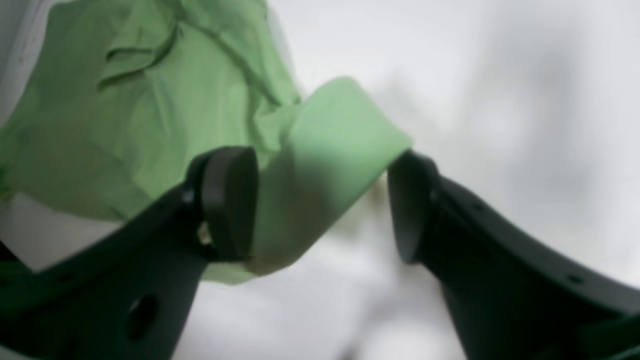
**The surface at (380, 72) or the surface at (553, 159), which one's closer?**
In this photo, of the surface at (553, 159) and the surface at (380, 72), the one closer to the camera is the surface at (553, 159).

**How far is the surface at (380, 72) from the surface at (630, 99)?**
Between the surface at (380, 72) and the surface at (630, 99), the distance is 5.4 in.

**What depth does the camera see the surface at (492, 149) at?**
The distance from the camera to the surface at (492, 149) is 6.4 in.

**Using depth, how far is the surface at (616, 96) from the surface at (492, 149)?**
The surface at (492, 149) lies at a distance from the surface at (616, 96) of about 2.6 in.

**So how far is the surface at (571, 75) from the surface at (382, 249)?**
The Euclidean distance from the surface at (571, 75) to the surface at (382, 249) measures 5.9 in.

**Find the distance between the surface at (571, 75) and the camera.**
The range from the camera to the surface at (571, 75) is 6.0 in.

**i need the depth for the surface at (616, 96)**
The surface at (616, 96) lies at roughly 5.7 in from the camera.

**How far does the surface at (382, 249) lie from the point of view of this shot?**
The surface at (382, 249) has a depth from the camera of 7.2 in.

